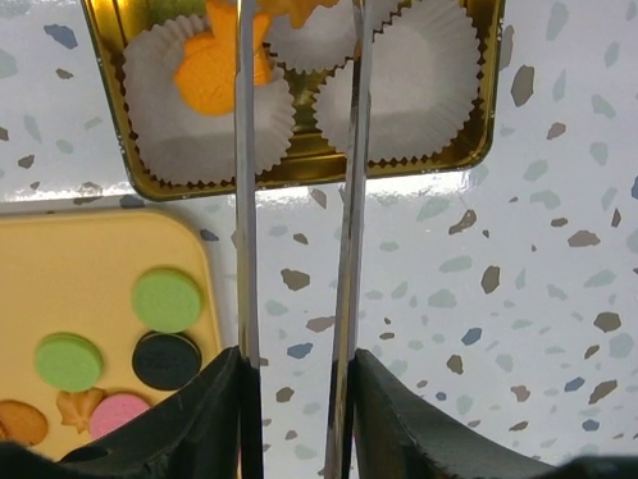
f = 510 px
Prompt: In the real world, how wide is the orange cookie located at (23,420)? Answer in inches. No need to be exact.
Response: 1 in

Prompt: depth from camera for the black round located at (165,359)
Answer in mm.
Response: 334 mm

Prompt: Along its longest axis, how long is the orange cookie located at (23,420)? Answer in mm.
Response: 42 mm

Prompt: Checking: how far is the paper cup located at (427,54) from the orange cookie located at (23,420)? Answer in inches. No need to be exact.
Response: 14 in

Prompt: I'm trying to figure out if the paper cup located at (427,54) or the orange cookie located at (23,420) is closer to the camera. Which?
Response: The paper cup

